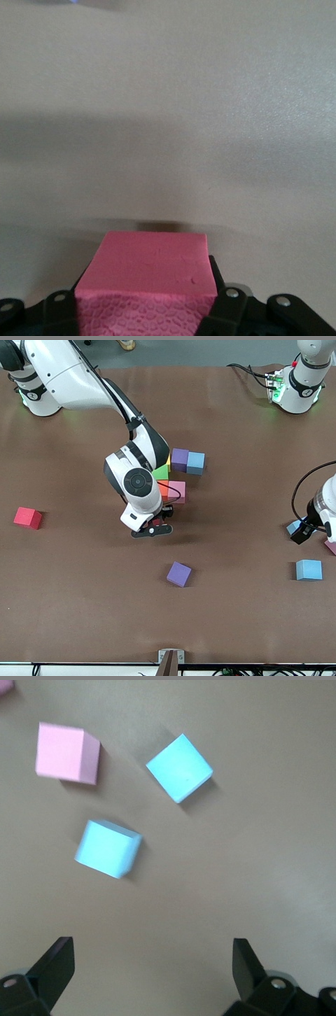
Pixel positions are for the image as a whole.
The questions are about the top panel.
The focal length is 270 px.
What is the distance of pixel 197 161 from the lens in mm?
181

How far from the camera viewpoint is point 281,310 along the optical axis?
0.326 feet

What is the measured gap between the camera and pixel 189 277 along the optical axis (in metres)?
0.120

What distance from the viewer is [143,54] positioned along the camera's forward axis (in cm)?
17.2

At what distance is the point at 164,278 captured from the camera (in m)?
0.118

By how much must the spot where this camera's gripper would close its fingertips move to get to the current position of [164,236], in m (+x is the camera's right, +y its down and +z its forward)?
(0.007, -0.021, -0.009)

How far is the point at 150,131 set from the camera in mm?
179

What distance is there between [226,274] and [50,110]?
0.548 feet

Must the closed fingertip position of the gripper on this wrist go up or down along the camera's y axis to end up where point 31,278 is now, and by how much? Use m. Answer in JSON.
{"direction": "down", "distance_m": 0.022}

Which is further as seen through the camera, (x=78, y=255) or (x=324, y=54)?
(x=78, y=255)

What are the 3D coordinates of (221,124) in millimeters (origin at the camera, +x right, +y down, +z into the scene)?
(35, -28, 176)

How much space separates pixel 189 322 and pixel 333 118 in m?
0.149

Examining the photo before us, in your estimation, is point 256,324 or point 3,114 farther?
point 3,114

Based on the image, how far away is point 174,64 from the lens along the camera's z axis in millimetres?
172

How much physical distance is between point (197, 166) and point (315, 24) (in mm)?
113

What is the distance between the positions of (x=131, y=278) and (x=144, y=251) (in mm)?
23

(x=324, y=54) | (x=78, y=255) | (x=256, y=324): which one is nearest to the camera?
(x=256, y=324)

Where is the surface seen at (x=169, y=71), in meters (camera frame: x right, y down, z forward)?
(0.001, -0.061, 0.173)

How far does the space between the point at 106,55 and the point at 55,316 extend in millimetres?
147

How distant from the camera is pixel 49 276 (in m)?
0.199

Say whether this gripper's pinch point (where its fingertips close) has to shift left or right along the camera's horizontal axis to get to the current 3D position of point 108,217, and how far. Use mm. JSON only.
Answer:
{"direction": "left", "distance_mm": 32}

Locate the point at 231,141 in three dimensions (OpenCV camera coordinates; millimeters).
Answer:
(42, -17, 178)

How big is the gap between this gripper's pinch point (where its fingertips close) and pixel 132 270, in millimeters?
43

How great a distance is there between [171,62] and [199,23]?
0.094 feet

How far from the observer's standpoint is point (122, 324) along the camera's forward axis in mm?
112

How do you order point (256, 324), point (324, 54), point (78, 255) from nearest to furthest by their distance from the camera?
point (256, 324)
point (324, 54)
point (78, 255)
